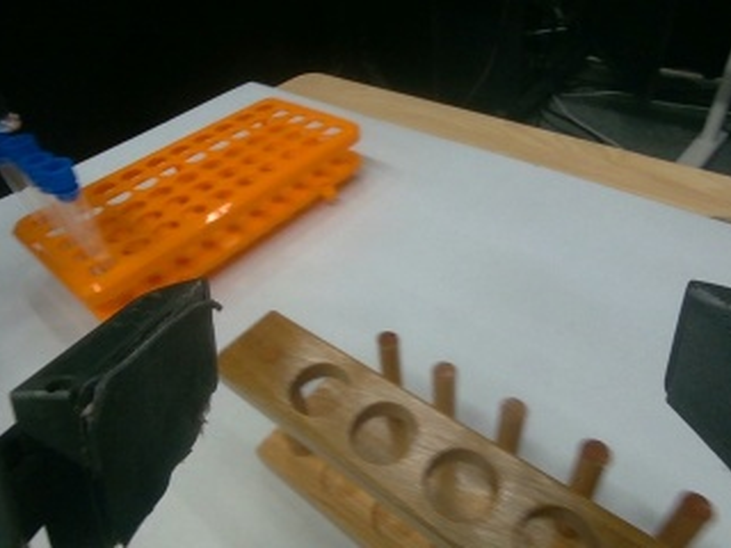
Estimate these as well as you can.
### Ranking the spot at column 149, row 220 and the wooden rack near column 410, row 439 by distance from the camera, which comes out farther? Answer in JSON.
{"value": "spot at column 149, row 220"}

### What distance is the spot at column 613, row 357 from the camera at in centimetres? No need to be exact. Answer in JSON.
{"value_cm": 27}

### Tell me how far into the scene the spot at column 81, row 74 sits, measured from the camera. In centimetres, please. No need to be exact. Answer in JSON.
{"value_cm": 106}

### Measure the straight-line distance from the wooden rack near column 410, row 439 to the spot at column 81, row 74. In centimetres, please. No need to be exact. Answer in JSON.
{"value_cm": 118}

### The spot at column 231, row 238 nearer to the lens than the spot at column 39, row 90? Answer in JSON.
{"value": true}

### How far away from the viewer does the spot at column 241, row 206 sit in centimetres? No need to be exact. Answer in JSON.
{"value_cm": 35}

